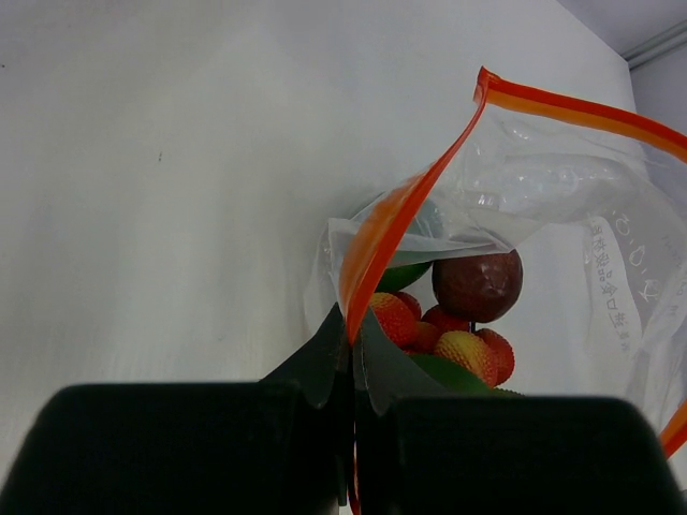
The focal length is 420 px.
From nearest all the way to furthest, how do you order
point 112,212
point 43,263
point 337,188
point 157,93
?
point 43,263
point 112,212
point 157,93
point 337,188

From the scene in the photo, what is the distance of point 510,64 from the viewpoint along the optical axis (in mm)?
516

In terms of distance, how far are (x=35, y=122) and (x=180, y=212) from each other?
8.5 centimetres

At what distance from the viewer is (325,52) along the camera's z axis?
0.35m

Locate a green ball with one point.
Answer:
(399,277)

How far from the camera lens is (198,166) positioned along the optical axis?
0.874 ft

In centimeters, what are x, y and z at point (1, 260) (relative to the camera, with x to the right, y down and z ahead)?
(-16.9, 0.1, 20.2)

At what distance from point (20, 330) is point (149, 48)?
183 millimetres

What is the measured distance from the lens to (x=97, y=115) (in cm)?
23.9

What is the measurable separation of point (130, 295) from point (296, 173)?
0.460 feet

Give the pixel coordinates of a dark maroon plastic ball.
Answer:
[478, 284]

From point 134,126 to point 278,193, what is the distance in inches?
3.84

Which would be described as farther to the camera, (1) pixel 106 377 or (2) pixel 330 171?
(2) pixel 330 171

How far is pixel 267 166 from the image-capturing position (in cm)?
29.5

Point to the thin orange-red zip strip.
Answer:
[389,227]

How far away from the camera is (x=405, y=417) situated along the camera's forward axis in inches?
1.29

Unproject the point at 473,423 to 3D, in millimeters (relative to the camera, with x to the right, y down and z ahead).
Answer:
(10, 13, 32)

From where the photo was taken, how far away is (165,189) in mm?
252

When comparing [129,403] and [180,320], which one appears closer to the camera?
[129,403]

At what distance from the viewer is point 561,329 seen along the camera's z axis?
1.514 feet
